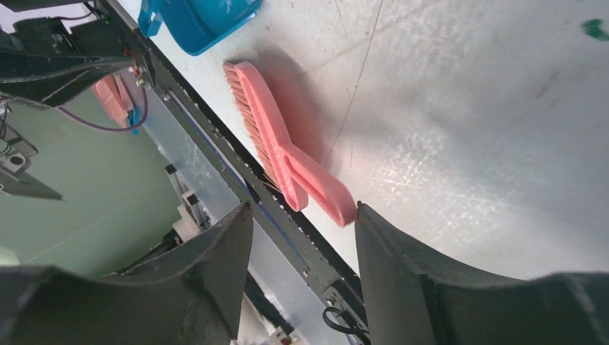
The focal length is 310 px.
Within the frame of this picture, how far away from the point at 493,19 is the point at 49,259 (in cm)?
195.0

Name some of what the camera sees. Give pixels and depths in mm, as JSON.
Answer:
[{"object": "bench", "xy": [467, 108], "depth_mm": 120}]

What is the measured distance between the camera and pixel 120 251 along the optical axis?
5.577 ft

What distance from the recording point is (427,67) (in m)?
0.123

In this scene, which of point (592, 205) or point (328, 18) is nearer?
point (592, 205)

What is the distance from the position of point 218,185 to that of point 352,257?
1.078 ft

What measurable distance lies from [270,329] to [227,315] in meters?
1.065

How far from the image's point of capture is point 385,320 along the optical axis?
9.3cm

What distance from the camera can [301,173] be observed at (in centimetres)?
18.5

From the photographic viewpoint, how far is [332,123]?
0.194 metres

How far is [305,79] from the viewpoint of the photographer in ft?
0.626

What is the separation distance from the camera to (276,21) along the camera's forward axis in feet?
0.601

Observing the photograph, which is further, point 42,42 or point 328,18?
point 42,42

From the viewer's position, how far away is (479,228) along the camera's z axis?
147 mm

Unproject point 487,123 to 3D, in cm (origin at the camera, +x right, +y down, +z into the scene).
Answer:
(6.8, -1.8, 11.6)

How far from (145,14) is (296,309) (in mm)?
528

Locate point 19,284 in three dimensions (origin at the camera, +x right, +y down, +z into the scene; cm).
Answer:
(-3.1, 1.2, 3.3)

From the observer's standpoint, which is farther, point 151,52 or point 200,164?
point 200,164
